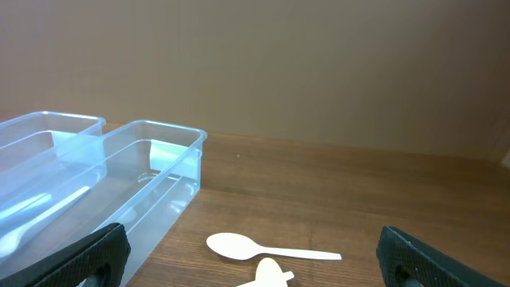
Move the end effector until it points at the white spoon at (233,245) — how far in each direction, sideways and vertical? Move the gripper 2.5 cm left and 17.1 cm down.
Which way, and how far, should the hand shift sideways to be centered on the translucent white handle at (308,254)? 6.9 cm right to line up with the translucent white handle at (308,254).
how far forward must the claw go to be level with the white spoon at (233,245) Close to 15.9 cm.
